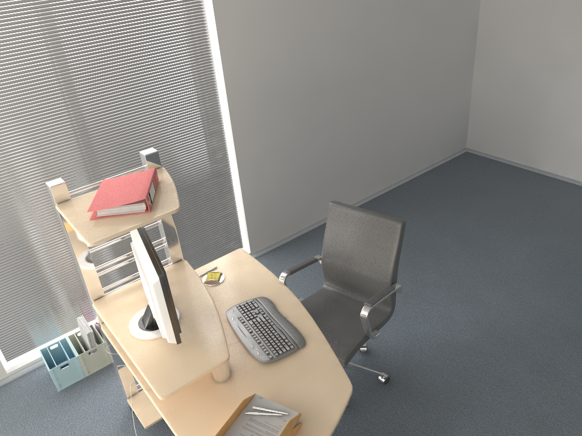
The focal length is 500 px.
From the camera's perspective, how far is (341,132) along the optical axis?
4.57m

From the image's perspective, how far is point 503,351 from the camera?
3262 millimetres

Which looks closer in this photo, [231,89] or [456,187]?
[231,89]

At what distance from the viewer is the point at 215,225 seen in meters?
4.14

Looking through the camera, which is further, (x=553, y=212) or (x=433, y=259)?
(x=553, y=212)

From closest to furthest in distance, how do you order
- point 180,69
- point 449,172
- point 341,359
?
point 341,359
point 180,69
point 449,172

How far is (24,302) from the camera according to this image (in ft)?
11.1

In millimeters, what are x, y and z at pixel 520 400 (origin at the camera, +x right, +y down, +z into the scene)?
(1338, 1063, 2933)

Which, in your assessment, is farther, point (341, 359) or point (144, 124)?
point (144, 124)

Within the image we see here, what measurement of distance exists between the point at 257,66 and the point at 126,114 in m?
1.04

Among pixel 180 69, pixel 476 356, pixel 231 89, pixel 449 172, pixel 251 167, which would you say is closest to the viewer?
pixel 476 356

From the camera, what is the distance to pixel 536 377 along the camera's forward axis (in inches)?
121

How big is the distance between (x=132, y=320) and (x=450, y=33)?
421 cm

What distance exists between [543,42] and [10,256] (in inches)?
192

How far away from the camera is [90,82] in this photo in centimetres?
313

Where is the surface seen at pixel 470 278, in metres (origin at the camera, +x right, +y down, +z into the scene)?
(1.40, 0.47, 3.93)

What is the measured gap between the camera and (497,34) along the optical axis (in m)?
5.13

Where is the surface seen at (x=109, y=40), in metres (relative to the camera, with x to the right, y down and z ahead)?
(-1.12, -1.10, 3.11)

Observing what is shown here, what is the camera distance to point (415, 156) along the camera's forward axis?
212 inches

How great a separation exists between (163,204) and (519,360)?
242cm

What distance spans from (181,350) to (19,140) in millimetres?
1710

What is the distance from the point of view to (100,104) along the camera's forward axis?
3219 millimetres

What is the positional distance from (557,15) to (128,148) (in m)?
3.99
